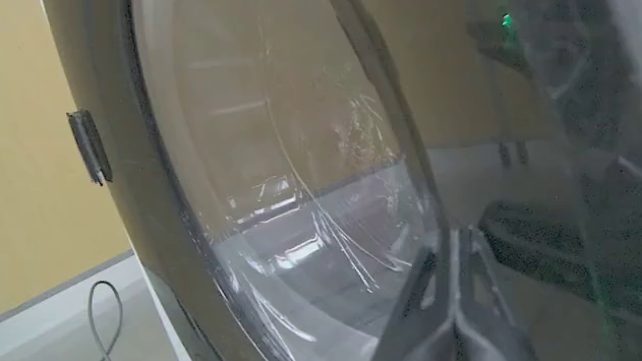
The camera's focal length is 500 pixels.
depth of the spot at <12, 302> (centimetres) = 109
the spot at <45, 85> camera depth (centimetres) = 107
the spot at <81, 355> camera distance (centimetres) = 98
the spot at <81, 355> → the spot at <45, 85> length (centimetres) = 50
